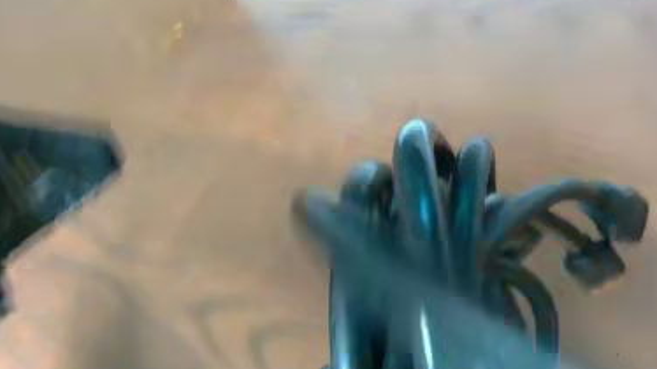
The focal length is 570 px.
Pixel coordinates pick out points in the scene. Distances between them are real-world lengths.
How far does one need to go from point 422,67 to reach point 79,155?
0.566 metres

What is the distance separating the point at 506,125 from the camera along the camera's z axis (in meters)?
0.580

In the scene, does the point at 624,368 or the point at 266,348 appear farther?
the point at 266,348

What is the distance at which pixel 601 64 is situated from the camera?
1.874 ft

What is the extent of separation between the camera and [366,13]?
0.852m

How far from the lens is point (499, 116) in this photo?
1.947 ft

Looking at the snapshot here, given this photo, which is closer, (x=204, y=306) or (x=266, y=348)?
(x=266, y=348)

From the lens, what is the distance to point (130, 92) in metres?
1.052

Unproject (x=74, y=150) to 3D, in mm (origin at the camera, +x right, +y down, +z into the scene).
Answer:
(-82, -11, 195)

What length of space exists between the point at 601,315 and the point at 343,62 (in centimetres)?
50.4

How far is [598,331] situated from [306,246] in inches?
12.08

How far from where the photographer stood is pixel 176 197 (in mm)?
782

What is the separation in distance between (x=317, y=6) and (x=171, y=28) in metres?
0.317

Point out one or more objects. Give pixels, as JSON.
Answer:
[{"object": "coil", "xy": [434, 246]}]

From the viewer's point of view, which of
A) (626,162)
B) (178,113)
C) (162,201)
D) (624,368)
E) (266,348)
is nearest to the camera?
(624,368)

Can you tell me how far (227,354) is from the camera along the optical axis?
56.9cm

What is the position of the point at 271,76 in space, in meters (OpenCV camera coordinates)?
(-0.080, -0.158, 0.861)

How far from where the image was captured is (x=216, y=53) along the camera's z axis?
993 millimetres
